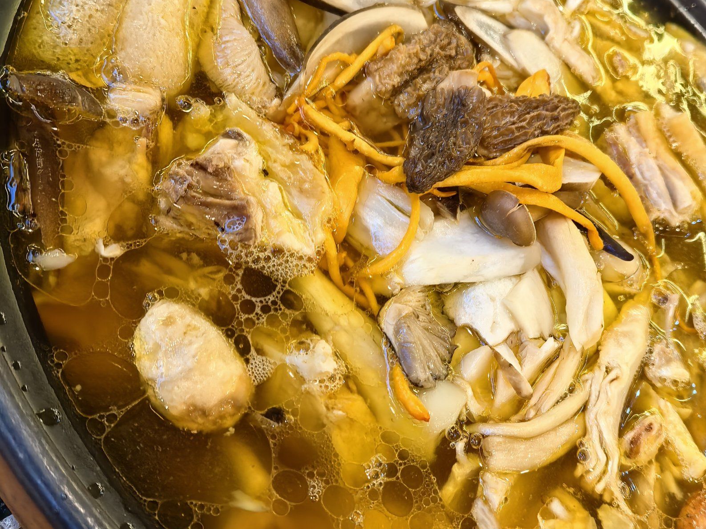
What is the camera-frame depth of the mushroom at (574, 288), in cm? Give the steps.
Opposite edges: (549, 214), (596, 344)
Physical span across the line of sight ≈ 4.2 cm
Span in the image = √((596 − 549)² + (344 − 214)²) = 138 px
Focal length ≈ 950 px
Depth = focal length × physical span ÷ span in the image = 950 × 4.2 ÷ 138 = 28.9 cm
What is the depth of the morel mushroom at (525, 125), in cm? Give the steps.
Opposite edges: (484, 114), (580, 112)
Physical span across the line of sight ≈ 2.9 cm
Span in the image = √((580 − 484)² + (114 − 112)²) = 96 px
Depth = focal length × physical span ÷ span in the image = 950 × 2.9 ÷ 96 = 28.7 cm
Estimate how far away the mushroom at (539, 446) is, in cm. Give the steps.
Opposite edges: (483, 457), (585, 430)
Physical span across the line of sight ≈ 2.7 cm
Span in the image = √((585 − 483)² + (457 − 430)²) = 106 px
Depth = focal length × physical span ÷ span in the image = 950 × 2.7 ÷ 106 = 24.2 cm
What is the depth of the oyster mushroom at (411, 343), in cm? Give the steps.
Opposite edges: (398, 293), (443, 379)
Physical span across the line of sight ≈ 2.4 cm
Span in the image = √((443 − 398)² + (379 − 293)²) = 97 px
Depth = focal length × physical span ÷ span in the image = 950 × 2.4 ÷ 97 = 23.5 cm
